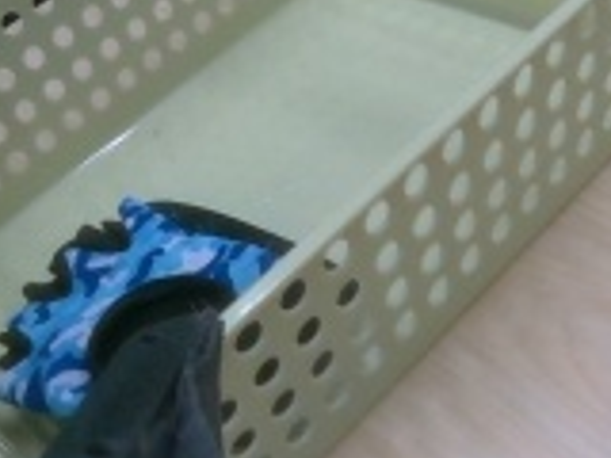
Under 13 in from the camera, the point at 494,395?
Answer: yes
Which one is farther, camera-wise: the point at 70,108 or the point at 528,299?
Answer: the point at 70,108
Tell me the distance between the point at 101,82 and the point at 528,299.
Answer: 8.3 in
Does the point at 101,82 or the point at 70,379 sit farther from the camera?
Answer: the point at 101,82
Camera-to-point at 563,249 range?
Answer: 10.7 in
How far is the point at 563,249 to the point at 70,108?
Answer: 8.4 in
Estimate depth: the point at 257,444.
Answer: 8.4 in
The point at 70,379 to the point at 494,395, how far?
Answer: 5.0 in
